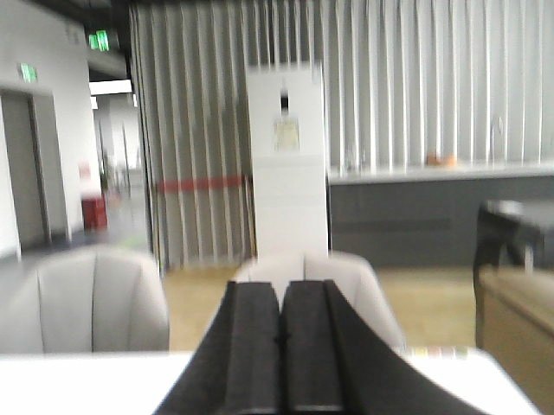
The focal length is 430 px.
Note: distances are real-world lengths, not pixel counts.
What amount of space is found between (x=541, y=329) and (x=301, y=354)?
4.883 feet

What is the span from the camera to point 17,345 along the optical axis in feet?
3.779

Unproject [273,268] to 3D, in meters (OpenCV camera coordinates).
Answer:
(0.000, 0.190, 1.142)

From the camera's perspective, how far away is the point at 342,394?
0.080 meters

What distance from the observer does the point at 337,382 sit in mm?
83

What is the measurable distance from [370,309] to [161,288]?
58.8 cm

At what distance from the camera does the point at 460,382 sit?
2.621ft

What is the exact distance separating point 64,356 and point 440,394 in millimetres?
1369

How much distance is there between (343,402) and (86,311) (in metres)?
1.336

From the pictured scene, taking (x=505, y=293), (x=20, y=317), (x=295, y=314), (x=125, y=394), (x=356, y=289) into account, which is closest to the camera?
(x=295, y=314)

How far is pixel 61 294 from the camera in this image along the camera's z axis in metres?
1.241

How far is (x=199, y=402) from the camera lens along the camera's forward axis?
0.076 m

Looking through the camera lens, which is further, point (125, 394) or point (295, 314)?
point (125, 394)

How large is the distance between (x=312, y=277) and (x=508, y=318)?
83.5 centimetres

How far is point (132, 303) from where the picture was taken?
1.212 m

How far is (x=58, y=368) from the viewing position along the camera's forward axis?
3.022 feet

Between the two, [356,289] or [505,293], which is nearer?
[356,289]

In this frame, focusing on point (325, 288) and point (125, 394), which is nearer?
point (325, 288)

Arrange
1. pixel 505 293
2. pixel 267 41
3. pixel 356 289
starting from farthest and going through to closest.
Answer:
pixel 267 41 > pixel 505 293 > pixel 356 289

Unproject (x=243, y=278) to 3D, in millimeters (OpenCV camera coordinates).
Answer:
(-80, 214, 1122)

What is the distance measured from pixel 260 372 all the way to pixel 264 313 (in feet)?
0.066

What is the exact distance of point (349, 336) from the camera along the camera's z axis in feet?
0.299

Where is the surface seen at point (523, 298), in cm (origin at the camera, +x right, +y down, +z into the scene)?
(82.6, 33.6, 142.6)
